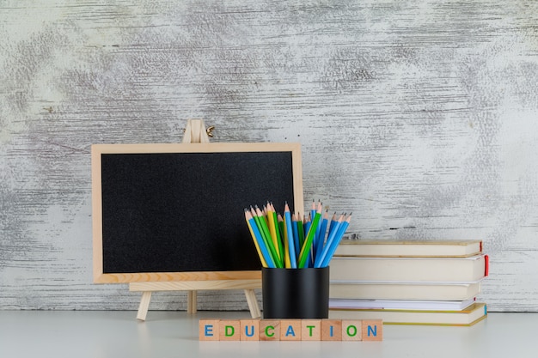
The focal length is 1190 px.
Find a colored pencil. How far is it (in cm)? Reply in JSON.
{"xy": [309, 239], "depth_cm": 165.7}
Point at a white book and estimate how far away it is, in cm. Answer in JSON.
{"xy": [409, 268], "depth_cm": 174.6}
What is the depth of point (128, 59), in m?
1.997
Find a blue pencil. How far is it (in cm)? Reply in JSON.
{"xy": [290, 236], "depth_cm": 166.5}
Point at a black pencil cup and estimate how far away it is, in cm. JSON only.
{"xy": [296, 293], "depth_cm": 165.1}
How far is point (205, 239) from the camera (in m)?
1.814
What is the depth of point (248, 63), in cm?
197.3
